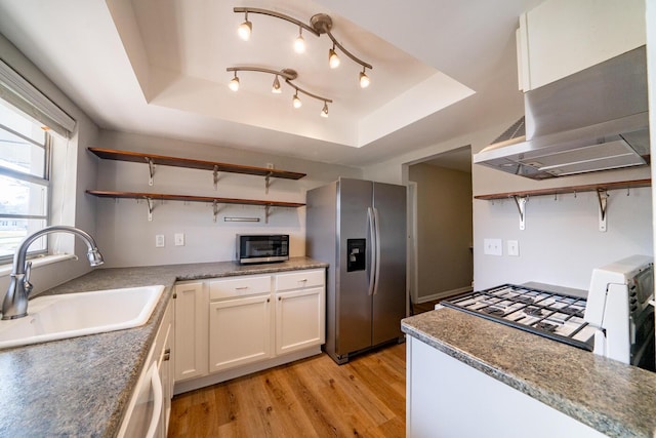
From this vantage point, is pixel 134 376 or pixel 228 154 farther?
pixel 228 154

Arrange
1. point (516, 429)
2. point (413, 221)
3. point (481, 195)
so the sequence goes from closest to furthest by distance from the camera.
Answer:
point (516, 429), point (481, 195), point (413, 221)

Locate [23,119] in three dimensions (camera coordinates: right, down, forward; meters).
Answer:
(-1.72, -0.56, 1.38)

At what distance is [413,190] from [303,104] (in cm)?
239

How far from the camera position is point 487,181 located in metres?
2.02

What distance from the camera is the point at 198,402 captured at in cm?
175

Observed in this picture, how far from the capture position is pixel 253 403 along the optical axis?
173 centimetres

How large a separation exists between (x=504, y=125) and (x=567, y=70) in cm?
123

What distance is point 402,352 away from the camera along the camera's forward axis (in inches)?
96.3

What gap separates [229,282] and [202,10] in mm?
1723

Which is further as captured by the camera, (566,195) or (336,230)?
(336,230)

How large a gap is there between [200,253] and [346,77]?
203 centimetres

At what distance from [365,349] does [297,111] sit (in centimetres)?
234

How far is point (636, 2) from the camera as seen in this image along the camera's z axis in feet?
2.43

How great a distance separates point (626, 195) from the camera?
1.35 metres

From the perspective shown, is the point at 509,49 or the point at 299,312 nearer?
the point at 509,49

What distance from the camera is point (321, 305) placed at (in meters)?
2.35

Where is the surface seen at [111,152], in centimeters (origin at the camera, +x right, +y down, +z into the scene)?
(-163, -50, 183)

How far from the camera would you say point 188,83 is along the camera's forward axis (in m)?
1.77

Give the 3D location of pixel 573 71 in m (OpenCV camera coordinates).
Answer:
(0.86, -0.52, 0.85)

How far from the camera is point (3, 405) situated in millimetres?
546

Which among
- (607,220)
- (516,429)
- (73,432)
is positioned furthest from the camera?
(607,220)

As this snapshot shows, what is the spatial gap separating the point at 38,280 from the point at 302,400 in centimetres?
173
